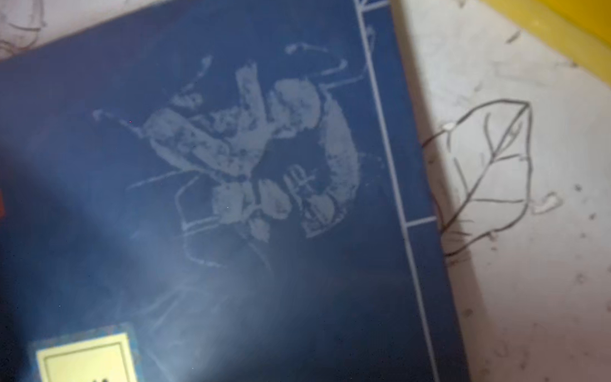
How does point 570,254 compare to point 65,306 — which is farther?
point 65,306

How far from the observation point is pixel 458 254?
9.5 cm

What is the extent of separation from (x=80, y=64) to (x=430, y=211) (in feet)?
0.335

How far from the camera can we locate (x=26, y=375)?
0.109 meters

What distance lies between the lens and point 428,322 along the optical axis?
8.8 centimetres

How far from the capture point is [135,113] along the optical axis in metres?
0.107

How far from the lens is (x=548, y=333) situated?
0.088 metres

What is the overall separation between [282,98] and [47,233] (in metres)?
0.076

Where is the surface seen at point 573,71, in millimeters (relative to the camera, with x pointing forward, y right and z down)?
(89, 64, -26)

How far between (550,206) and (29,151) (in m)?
0.141

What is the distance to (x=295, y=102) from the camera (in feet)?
0.324

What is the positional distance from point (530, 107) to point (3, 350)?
0.519 feet

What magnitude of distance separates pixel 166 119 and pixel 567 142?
0.102 m

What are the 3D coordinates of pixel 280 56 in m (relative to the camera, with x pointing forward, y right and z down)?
(0.100, -0.006, -0.032)

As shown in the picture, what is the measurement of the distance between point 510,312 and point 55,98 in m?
0.135

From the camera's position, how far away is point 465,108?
0.314ft

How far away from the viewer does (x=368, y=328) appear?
9.1cm

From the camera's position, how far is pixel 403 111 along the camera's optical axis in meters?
0.093

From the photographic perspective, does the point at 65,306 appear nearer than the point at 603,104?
No

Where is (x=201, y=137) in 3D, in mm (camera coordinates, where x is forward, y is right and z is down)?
(103, -27, -13)
